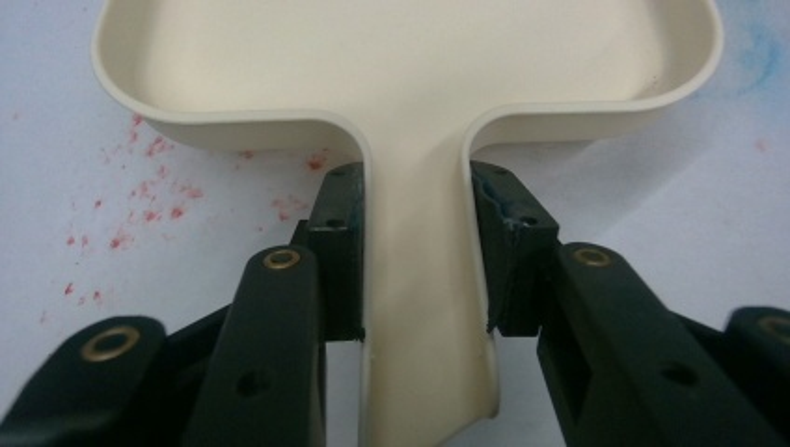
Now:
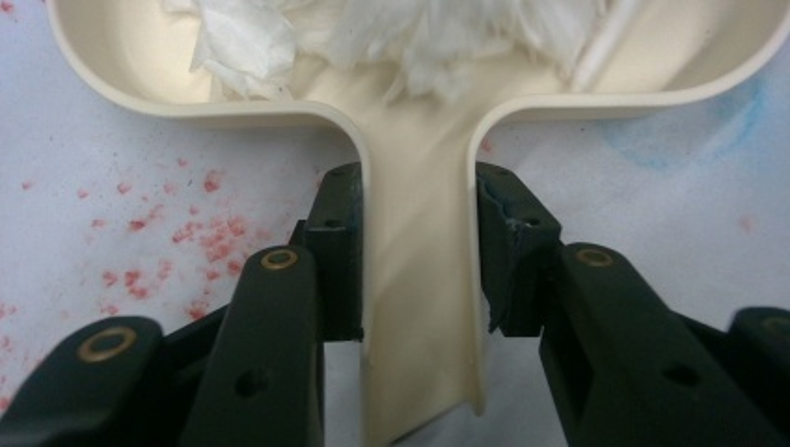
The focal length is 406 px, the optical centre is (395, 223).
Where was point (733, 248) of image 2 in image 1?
[750, 164]
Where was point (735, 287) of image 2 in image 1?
[750, 194]
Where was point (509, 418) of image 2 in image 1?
hidden
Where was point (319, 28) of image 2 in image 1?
out of view
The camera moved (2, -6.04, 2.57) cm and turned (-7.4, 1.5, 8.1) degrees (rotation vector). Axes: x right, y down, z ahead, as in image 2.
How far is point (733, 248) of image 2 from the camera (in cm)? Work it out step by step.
In image 1: (750, 164)
Lens distortion: small
With the camera's turn undone = (750, 164) rotated by (7.4, -1.5, -8.1) degrees = (728, 61)
Disparity in y = 61 - 248 = -187 px
Pixels from centre = 61 - 223 = -162 px
Depth = (focal length * move down - pixels from centre * move ahead) / disparity = (406 * (-6.04) - (-162) * 2.57) / (-187) = (-2452.24 - (-416.34)) / (-187) = -2035.9 / (-187) = 10.9 cm
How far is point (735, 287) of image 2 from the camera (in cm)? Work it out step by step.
In image 1: (750, 194)
Lens distortion: small
With the camera's turn undone = (750, 194) rotated by (7.4, -1.5, -8.1) degrees = (729, 92)
Disparity in y = 92 - 287 = -195 px
Pixels from centre = 92 - 223 = -131 px
Depth = (focal length * move down - pixels from centre * move ahead) / disparity = (406 * (-6.04) - (-131) * 2.57) / (-195) = (-2452.24 - (-336.67)) / (-195) = -2115.57 / (-195) = 10.8 cm
